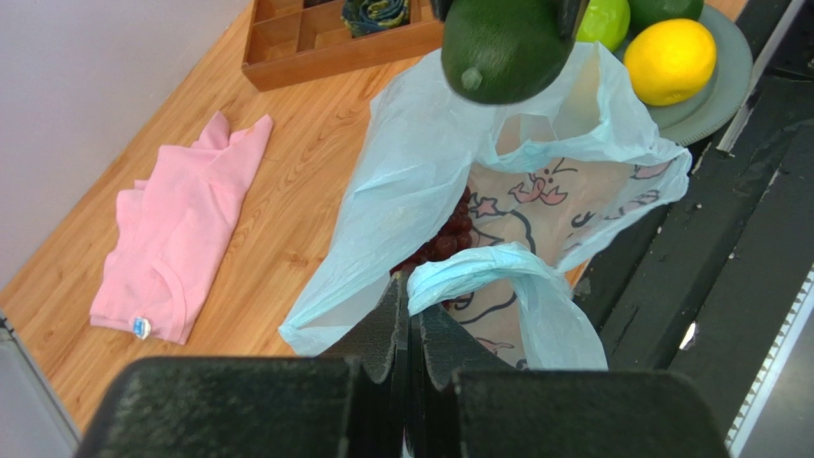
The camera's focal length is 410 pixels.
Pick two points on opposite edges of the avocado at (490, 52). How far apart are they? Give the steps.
Real size ≈ 5.3 cm
Edges: (441, 52), (570, 52)
Apparent size = 570 − 441 = 129 px
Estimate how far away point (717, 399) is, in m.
0.334
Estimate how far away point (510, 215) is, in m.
0.436
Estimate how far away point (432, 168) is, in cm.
25.1
